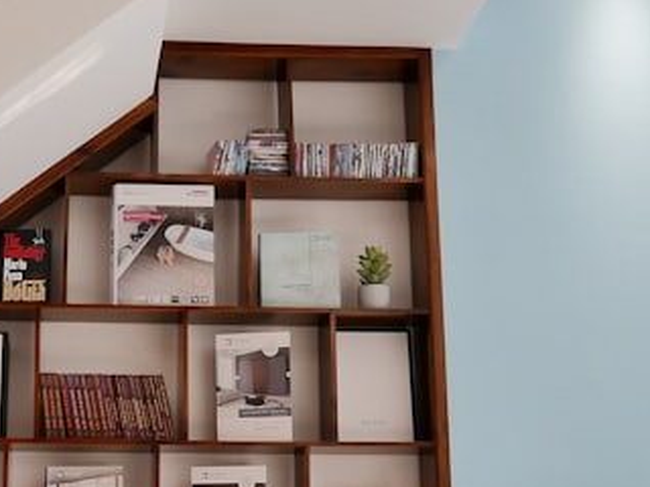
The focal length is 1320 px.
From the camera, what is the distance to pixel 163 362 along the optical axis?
15.8 ft

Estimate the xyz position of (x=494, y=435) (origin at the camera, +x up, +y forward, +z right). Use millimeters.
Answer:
(-690, 4790, 598)

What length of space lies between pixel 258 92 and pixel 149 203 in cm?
71

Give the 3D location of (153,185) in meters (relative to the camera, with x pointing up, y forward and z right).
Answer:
(0.21, 4.81, -0.63)

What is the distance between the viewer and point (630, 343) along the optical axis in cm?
498

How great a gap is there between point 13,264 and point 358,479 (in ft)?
4.85

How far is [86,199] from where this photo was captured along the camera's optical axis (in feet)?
16.2

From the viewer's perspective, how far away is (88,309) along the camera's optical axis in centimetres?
464

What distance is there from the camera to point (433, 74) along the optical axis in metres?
5.17

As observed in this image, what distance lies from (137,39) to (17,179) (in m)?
0.66

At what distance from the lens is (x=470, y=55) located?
5.21 meters

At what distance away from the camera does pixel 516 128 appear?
515 cm

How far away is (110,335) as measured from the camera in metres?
4.81

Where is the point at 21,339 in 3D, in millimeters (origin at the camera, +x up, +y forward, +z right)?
(-350, 4735, -1114)

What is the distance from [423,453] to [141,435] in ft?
3.44

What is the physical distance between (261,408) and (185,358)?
1.08 ft

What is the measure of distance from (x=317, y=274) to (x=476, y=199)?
0.66 m

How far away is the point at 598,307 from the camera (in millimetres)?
5003
